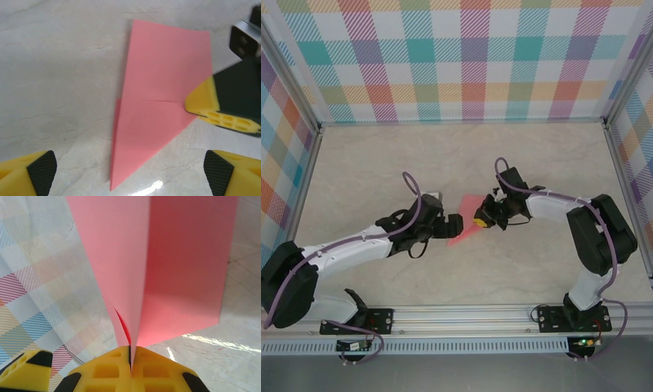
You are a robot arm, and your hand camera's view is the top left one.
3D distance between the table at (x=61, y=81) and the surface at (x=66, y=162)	3 inches.
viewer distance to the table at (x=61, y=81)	7 inches.
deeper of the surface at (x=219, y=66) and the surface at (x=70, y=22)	The surface at (x=219, y=66).
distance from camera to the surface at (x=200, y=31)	10 inches.
